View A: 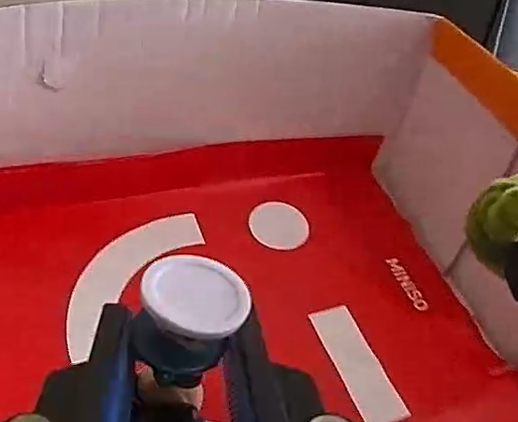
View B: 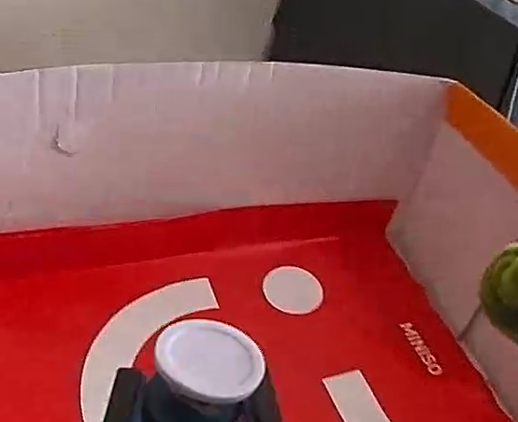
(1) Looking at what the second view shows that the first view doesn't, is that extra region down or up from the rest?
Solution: up
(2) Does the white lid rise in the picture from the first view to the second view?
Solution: no
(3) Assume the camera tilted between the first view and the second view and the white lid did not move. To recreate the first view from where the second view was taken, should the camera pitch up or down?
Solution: down
